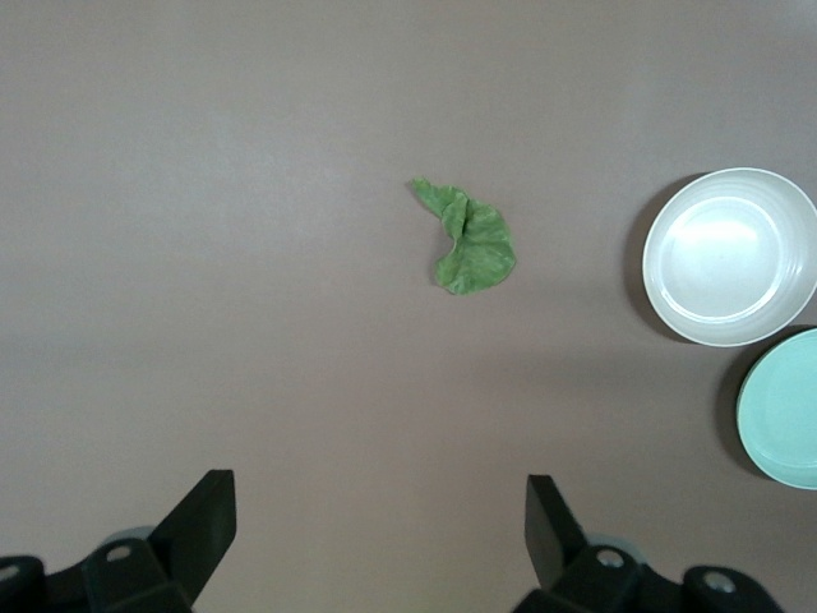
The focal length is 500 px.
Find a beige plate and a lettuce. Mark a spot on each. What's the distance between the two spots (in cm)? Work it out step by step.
Beige plate: at (728, 256), depth ≈ 56.0 cm
Lettuce: at (470, 239), depth ≈ 56.5 cm
Gap in the image plane ≈ 29.5 cm
Depth gap = 56.5 − 56.0 = 0.5 cm
Total distance = √(gap in the image plane² + depth gap²) = √(29.5² + 0.5²) = 29.5 cm
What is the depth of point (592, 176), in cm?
55.5
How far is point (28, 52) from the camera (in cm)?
54.6
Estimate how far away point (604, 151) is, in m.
0.551
